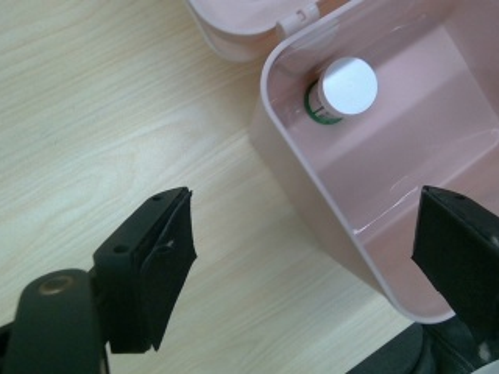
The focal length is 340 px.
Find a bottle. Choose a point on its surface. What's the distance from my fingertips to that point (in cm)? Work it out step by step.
Where the fingertips would meet: pixel (300, 209), depth ≈ 11.4 cm
Bottle: pixel (342, 88), depth ≈ 23.3 cm
Ahead = object depth − fingertip depth = 23.3 − 11.4 = 11.9 cm
Right of the fingertips ≈ 3.9 cm
Down from the fingertips ≈ -7.6 cm
Straight-line distance = √(ahead² + right² + down²) = √(11.9² + 3.9² + (-7.6)²) = 14.6 cm
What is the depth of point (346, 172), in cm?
29.2
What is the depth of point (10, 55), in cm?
24.9
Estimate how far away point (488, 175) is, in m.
0.286
